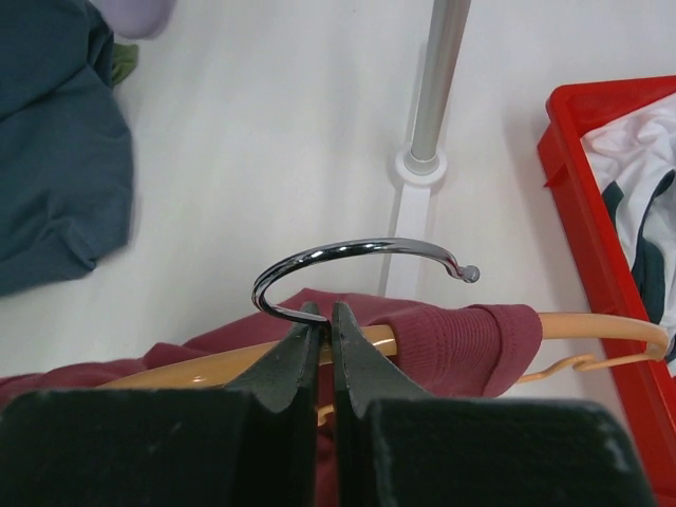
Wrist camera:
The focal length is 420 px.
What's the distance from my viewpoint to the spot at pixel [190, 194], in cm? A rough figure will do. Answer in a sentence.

Seen from the camera, the spot at pixel [190, 194] lies at a depth of 45 cm.

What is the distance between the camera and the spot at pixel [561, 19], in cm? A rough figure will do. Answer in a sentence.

Seen from the camera, the spot at pixel [561, 19] lies at a depth of 54 cm.

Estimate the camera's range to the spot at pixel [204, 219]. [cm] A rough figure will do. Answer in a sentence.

Relative to the camera, the spot at pixel [204, 219] sits at a depth of 44 cm.

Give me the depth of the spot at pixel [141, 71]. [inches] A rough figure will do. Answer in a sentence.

The distance between the lens and the spot at pixel [141, 71] is 20 in.

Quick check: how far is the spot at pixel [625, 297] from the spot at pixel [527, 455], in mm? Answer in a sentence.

The spot at pixel [527, 455] lies at a distance from the spot at pixel [625, 297] of about 363 mm.

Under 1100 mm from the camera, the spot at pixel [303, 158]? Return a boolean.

true

